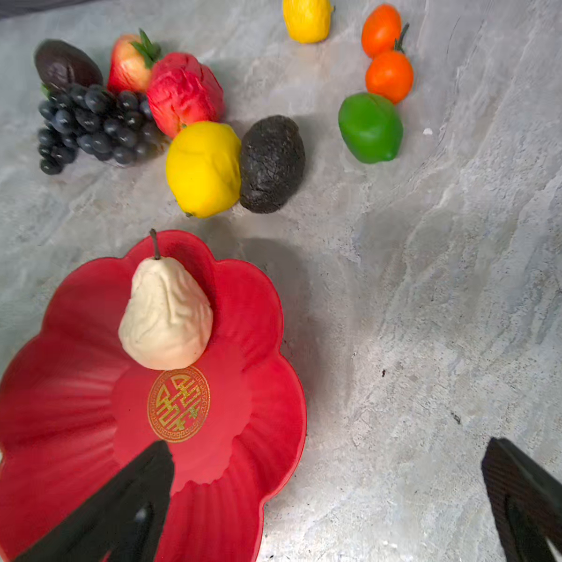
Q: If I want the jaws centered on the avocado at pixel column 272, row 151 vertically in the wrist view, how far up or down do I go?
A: Up 57 millimetres.
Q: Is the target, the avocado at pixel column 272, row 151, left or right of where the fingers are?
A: Left.
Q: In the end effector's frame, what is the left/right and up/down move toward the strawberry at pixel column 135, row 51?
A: Left 202 millimetres and up 137 millimetres.
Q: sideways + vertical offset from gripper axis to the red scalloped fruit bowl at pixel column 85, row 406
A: Left 212 millimetres and down 134 millimetres.
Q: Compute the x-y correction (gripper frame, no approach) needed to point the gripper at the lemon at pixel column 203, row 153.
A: Left 102 millimetres and up 54 millimetres.
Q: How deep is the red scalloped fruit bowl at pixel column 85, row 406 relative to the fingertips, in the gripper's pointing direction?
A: 141 millimetres.
